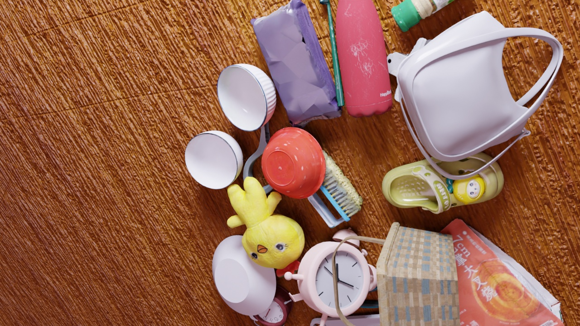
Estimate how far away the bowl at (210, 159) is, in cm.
80.9
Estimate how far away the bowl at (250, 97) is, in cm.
73.2
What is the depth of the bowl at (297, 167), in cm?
72.4
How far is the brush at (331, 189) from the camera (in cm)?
75.5
